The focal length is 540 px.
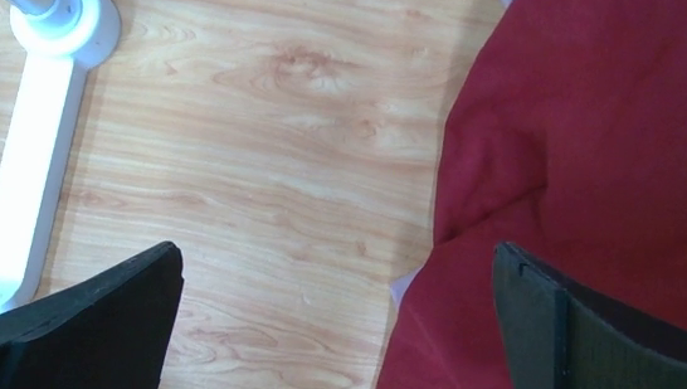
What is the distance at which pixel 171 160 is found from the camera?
0.348 m

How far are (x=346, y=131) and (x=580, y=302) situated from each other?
0.262m

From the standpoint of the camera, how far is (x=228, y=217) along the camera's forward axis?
1.125ft

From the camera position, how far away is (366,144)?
346 mm

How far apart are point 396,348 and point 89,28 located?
265 millimetres

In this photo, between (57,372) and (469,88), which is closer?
(57,372)

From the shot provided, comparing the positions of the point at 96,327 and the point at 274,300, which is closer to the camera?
the point at 96,327

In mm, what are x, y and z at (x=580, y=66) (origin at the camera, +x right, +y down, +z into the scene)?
(111, -60, 248)

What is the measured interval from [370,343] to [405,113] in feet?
0.477

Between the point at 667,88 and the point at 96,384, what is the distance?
0.209 meters

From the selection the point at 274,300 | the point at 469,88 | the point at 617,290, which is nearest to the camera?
the point at 617,290

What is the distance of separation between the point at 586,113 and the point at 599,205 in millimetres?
41

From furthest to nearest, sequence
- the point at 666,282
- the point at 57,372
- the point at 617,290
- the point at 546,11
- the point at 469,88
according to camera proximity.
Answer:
the point at 469,88, the point at 546,11, the point at 617,290, the point at 666,282, the point at 57,372

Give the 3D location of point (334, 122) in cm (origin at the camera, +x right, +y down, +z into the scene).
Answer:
(-0.6, -4.6, 34.8)

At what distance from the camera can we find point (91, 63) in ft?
1.145

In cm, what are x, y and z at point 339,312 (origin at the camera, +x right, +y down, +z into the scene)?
(-0.2, 7.3, 33.5)

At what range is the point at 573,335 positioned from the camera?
0.307 ft

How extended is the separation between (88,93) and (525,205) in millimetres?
284

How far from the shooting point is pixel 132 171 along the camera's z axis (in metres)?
0.347

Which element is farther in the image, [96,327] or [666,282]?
[666,282]

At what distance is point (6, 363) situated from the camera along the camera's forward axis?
77mm

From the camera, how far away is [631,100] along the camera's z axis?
217 millimetres

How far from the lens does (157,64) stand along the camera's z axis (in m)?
0.355
